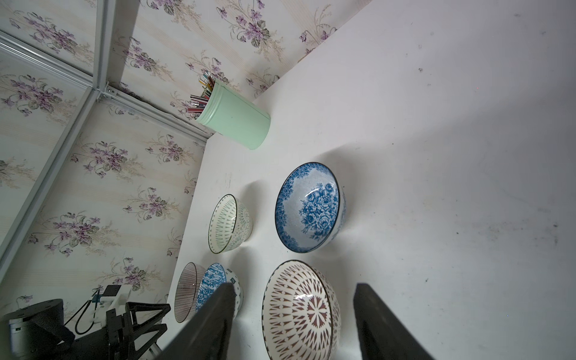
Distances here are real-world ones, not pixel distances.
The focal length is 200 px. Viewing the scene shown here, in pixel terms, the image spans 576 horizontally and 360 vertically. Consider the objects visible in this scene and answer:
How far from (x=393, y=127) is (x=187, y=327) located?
0.957 feet

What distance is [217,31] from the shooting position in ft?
1.700

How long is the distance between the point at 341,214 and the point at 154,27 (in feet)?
2.129

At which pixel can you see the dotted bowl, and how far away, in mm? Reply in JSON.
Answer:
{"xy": [299, 311], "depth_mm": 270}

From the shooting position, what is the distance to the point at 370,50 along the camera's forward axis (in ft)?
1.135

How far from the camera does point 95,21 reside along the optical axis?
52.4 centimetres

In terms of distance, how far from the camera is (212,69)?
2.027ft

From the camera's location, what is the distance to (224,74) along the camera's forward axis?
630 mm

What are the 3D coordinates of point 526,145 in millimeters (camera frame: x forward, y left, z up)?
(178, -210, 27)

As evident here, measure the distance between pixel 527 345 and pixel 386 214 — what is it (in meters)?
0.135

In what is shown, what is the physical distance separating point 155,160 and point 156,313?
1.769 ft

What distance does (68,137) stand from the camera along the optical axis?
23.68 inches

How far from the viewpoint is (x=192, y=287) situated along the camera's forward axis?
1.509ft

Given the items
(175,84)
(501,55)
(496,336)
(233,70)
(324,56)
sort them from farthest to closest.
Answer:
1. (175,84)
2. (233,70)
3. (324,56)
4. (501,55)
5. (496,336)

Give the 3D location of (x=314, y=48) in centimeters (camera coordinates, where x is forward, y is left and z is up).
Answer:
(52.0, -6.5, 31.3)

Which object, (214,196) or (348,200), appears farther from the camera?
(214,196)

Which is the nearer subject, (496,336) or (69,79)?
(496,336)

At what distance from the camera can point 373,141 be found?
0.288 meters
